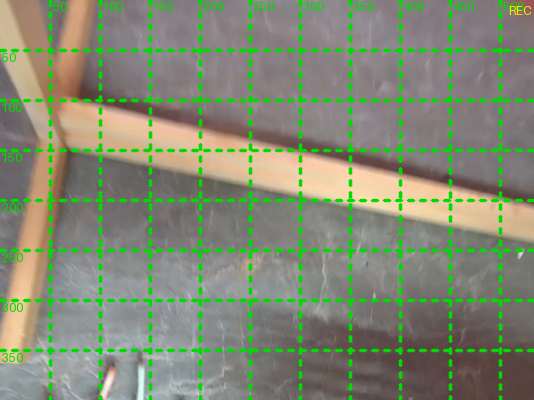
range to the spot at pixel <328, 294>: 27.4 centimetres
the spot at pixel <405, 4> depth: 39.9 centimetres
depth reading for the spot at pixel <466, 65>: 40.8 centimetres
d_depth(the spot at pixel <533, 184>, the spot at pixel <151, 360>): 18.9 centimetres
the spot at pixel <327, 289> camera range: 27.4 centimetres
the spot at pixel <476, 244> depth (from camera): 34.7 centimetres
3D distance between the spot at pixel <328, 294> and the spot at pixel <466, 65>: 28.3 centimetres
